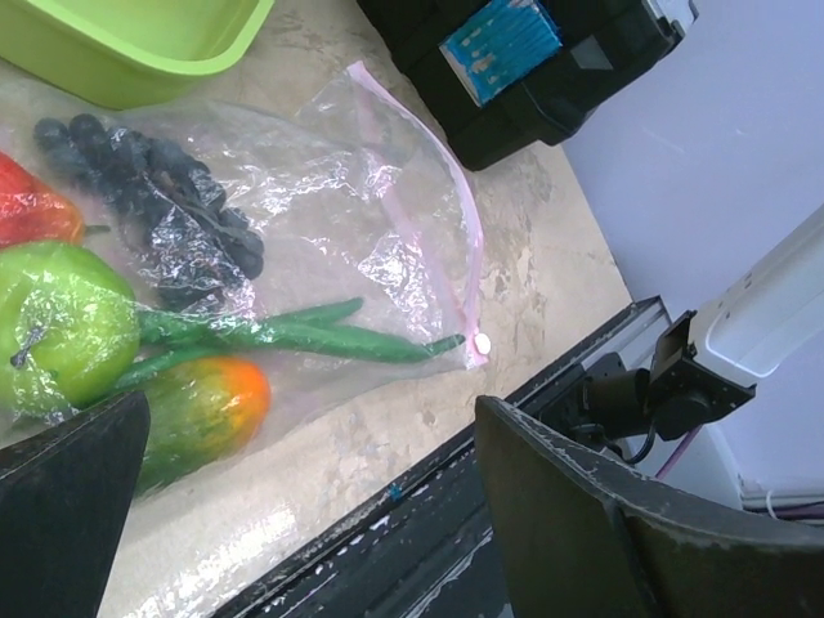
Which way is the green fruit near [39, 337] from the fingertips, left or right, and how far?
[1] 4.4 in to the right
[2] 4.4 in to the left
[2] 4.4 in to the left

